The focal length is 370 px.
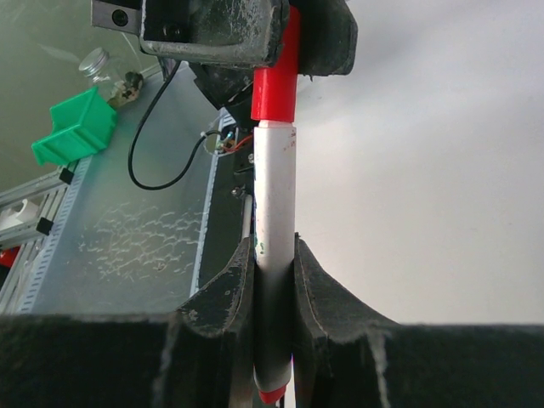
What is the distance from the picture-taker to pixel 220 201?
20.95 inches

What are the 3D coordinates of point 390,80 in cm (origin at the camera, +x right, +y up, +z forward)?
(16.4, 17.1, 50.2)

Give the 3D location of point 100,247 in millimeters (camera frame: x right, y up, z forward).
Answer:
(-284, -73, 612)

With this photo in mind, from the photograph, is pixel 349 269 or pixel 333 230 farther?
pixel 333 230

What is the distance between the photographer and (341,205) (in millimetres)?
434

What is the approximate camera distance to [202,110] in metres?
0.685

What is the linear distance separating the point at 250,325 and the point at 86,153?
32.31 inches

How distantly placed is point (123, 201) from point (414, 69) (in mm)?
514

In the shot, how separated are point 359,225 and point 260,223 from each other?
0.314 metres

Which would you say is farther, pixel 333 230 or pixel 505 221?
pixel 333 230

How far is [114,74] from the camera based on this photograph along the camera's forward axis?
826mm

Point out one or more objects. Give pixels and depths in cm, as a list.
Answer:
- white pen (274, 187): 10.9 cm
- red cap (276, 84): 10.1 cm

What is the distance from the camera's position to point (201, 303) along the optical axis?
85 mm

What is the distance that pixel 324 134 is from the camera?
507 mm

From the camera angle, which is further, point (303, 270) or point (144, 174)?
point (144, 174)

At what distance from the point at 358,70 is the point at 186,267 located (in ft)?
1.238

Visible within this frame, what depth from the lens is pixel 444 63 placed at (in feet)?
1.555

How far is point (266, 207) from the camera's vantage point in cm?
11.0
